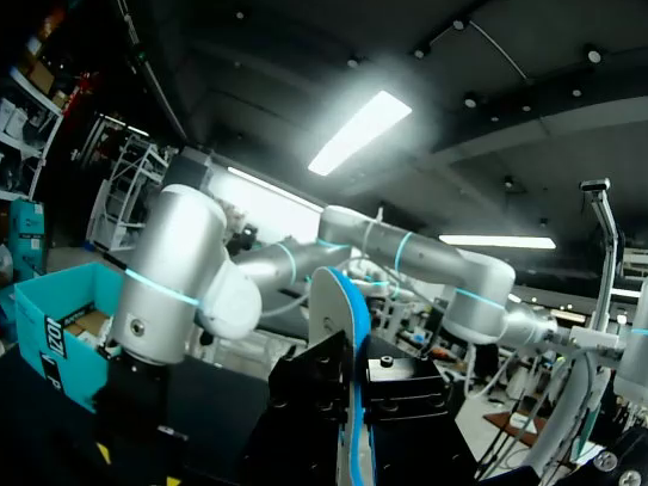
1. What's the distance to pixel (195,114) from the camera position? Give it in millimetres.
3625 mm.
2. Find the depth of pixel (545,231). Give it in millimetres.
2815 mm.
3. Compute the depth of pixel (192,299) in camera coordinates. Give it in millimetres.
228 mm.
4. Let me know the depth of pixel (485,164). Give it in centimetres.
237.7 cm.
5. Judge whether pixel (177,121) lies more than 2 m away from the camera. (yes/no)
Yes.
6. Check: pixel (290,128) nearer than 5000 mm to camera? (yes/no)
Yes.
